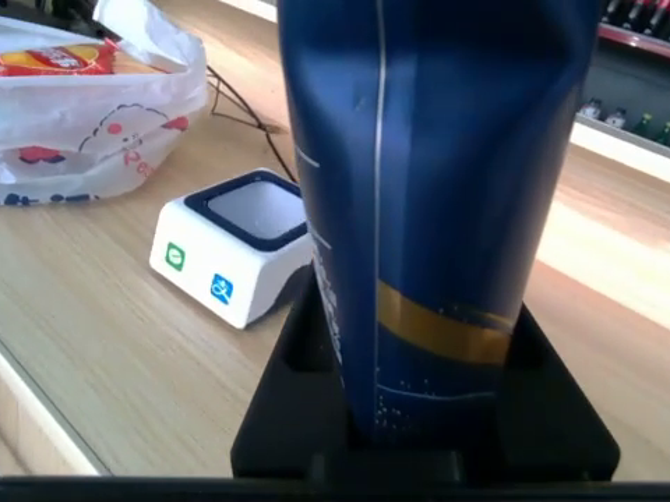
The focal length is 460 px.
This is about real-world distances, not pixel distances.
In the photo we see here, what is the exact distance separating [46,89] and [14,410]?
229mm

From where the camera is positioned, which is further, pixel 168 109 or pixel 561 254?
pixel 561 254

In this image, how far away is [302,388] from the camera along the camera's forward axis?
7.7 centimetres

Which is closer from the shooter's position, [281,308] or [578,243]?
[281,308]

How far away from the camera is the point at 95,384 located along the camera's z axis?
0.857ft

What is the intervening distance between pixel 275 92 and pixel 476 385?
0.743 metres

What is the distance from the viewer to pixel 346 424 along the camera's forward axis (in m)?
0.070

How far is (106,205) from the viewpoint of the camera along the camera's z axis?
41.2 cm

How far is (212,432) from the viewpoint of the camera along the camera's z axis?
0.251 meters

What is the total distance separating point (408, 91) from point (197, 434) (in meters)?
0.247

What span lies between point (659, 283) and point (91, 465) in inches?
20.80

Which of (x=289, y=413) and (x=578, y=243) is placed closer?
(x=289, y=413)

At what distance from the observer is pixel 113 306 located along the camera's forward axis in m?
0.314

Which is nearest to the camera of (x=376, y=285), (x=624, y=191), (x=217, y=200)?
(x=376, y=285)

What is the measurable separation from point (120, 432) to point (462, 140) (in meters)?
0.252

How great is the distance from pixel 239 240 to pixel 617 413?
12.32 inches

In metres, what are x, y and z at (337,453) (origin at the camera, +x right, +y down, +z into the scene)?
(0.000, 0.029, 0.065)

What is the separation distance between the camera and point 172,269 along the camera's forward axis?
0.334 m

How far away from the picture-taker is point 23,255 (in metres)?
0.334

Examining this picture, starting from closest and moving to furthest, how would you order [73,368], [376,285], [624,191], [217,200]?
[376,285] → [73,368] → [217,200] → [624,191]

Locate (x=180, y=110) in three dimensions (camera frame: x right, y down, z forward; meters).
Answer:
(-0.137, -0.125, 0.419)

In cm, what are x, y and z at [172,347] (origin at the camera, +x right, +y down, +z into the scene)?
(-10.1, 6.1, 29.5)

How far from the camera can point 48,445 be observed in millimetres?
256
